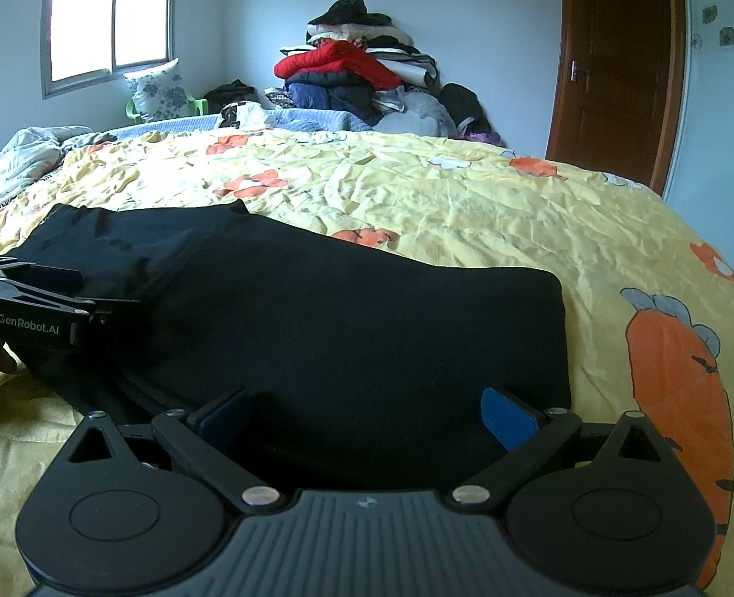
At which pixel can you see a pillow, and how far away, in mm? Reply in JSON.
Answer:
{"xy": [155, 91], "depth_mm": 1753}

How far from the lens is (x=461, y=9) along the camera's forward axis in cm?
171.3

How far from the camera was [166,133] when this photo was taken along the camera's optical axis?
0.788 meters

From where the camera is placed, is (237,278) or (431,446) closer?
(431,446)

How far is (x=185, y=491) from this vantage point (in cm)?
5.2

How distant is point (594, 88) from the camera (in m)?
1.649

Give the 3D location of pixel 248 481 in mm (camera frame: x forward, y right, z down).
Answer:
(59, -23, 35)

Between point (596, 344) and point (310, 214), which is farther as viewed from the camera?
point (310, 214)

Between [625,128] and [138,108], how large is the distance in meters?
3.170

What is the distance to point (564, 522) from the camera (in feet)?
0.142

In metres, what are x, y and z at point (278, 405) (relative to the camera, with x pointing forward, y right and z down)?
(0.134, -0.035, 0.042)

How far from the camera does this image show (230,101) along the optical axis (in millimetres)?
2369

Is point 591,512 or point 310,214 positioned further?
point 310,214

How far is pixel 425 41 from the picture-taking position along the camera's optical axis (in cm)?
192.5

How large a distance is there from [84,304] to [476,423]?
0.648 ft

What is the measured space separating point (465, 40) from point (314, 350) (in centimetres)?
249.3

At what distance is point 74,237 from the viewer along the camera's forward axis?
0.267m

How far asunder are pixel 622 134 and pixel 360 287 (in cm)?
250.1
